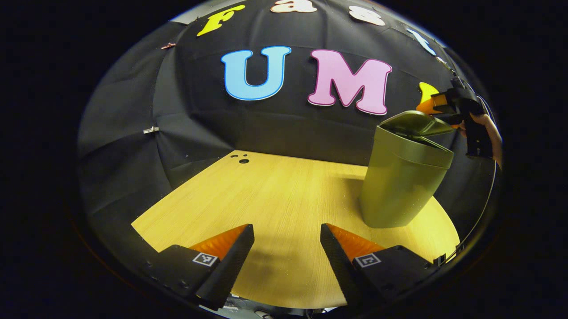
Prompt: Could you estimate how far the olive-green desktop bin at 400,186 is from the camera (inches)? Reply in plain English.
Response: The depth of the olive-green desktop bin at 400,186 is 9.1 in.

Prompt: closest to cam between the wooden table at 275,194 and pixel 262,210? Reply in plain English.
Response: Of the wooden table at 275,194 and pixel 262,210, the one in front from the camera's view is pixel 262,210.

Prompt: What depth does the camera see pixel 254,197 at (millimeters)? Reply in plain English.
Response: The estimated depth of pixel 254,197 from the camera is 463 mm.

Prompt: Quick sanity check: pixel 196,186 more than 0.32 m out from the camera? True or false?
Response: True.

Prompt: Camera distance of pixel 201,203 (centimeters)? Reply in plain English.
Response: The camera sees pixel 201,203 at a depth of 39.8 cm.

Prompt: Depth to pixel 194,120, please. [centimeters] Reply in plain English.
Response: From the lens, pixel 194,120 is about 72.0 cm away.

